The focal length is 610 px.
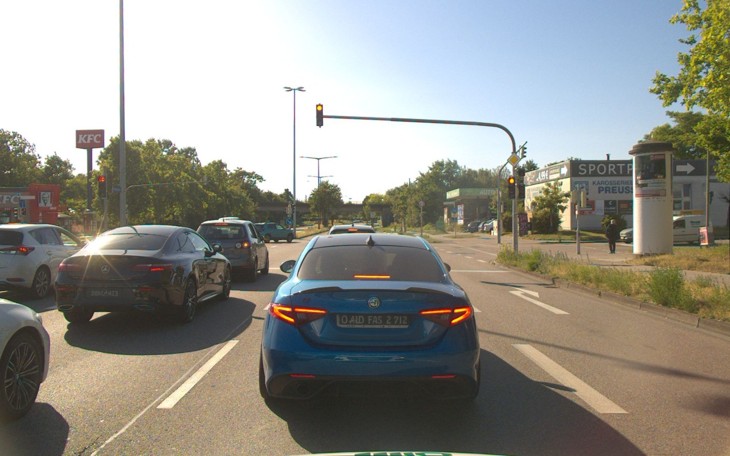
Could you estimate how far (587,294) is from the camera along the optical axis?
14.2m

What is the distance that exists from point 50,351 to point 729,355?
7530 mm

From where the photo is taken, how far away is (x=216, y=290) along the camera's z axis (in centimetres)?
1198

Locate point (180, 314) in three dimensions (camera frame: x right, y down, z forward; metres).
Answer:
(-2.86, 1.29, 9.23)

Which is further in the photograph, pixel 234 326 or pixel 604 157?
pixel 604 157

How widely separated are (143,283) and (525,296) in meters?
8.33

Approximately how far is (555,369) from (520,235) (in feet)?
165

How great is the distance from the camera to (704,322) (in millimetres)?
9831

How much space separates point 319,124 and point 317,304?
2034 cm

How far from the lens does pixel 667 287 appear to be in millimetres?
11118

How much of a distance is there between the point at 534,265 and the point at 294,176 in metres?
43.8

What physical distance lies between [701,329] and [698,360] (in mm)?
2667

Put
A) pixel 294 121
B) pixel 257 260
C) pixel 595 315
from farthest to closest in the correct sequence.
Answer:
pixel 294 121, pixel 257 260, pixel 595 315

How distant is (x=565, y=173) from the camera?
5660 cm

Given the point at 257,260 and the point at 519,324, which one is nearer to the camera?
the point at 519,324

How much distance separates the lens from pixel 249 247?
52.0ft

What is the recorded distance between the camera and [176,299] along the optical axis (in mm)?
8781

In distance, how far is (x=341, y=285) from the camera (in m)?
4.69

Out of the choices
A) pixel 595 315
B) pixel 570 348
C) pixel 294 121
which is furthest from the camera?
pixel 294 121

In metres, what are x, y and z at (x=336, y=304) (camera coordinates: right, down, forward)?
(-0.26, 0.57, 4.53)

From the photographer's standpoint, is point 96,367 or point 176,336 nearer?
point 96,367

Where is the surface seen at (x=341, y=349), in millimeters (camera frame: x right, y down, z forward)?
(-220, 879, 4542)

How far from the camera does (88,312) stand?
841 centimetres
